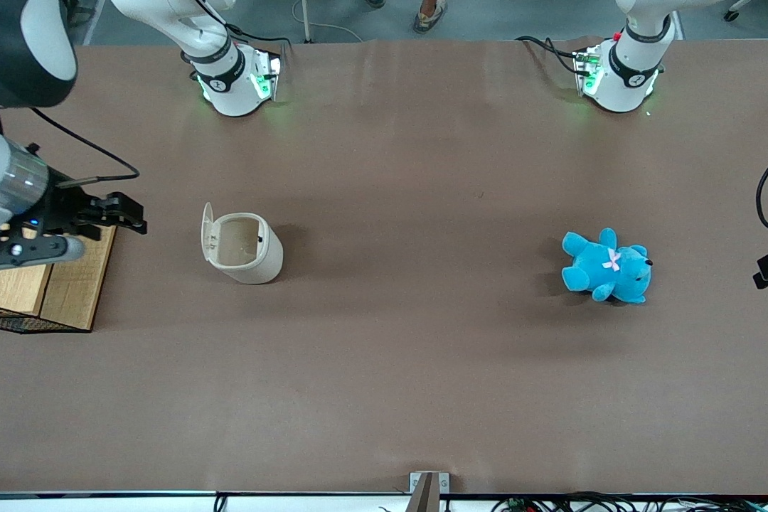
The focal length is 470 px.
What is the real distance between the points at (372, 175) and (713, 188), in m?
0.866
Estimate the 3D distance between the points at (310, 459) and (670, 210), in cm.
103.1
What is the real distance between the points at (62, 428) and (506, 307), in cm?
100.7
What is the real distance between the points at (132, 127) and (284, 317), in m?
0.718
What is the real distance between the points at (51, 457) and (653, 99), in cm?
167.5
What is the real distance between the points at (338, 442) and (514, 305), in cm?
49.0
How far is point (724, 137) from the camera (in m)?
1.247
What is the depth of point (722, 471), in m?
0.957
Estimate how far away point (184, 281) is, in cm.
113.6
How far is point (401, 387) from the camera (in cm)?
102.9
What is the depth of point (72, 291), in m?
1.107
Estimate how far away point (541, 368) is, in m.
1.041
